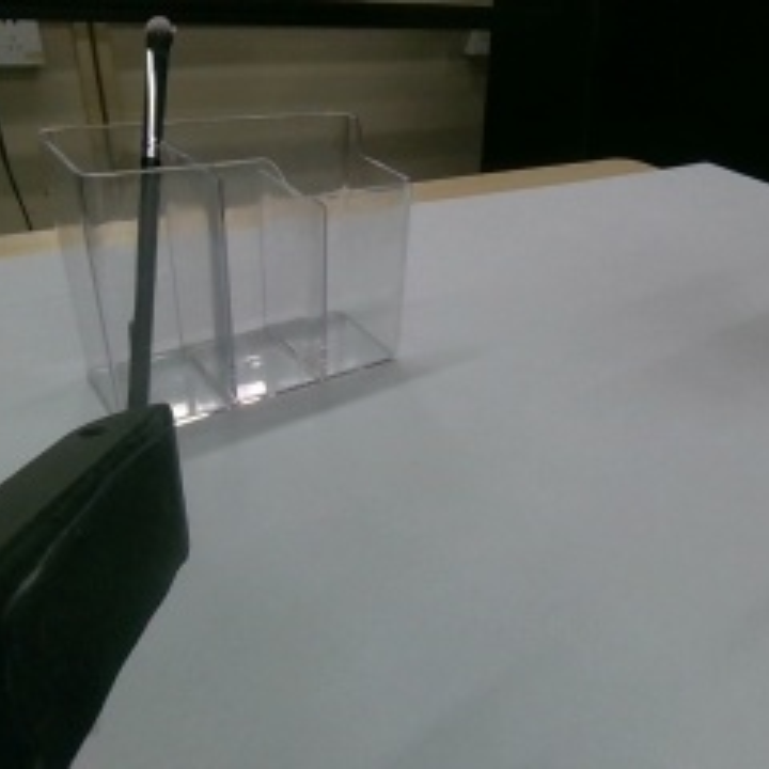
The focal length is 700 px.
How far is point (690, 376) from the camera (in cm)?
34.1
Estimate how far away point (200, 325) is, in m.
0.253
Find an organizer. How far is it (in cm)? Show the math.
Pixel: (283, 216)
Endpoints: (67, 278), (403, 257)
Apparent size = sqrt((403 - 67)^2 + (278 - 257)^2) = 337 px
Actual size: about 13.0 cm
Depth = focal length * actual size / apparent size = 700 * 13.0 / 337 = 27.0 cm
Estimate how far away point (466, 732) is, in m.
0.177
